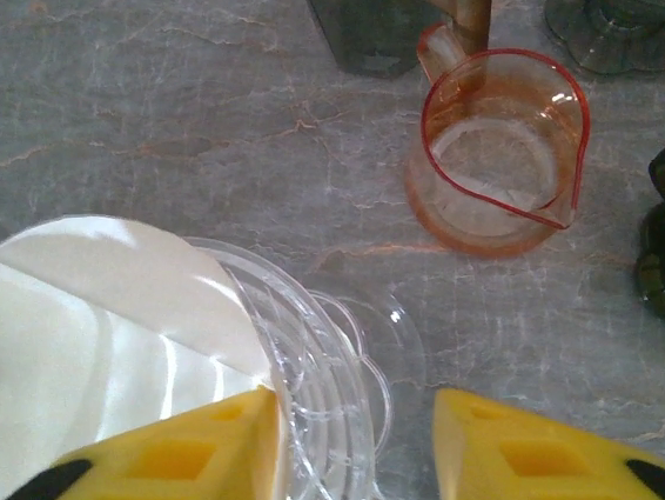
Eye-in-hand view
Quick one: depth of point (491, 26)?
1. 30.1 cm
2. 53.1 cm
1
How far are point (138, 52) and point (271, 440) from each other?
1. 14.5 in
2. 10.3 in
1
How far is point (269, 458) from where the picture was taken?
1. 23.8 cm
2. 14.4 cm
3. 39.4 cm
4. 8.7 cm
4
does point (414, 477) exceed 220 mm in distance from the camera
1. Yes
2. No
1
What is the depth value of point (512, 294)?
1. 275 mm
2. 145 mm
1
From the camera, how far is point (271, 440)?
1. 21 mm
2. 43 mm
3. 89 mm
3
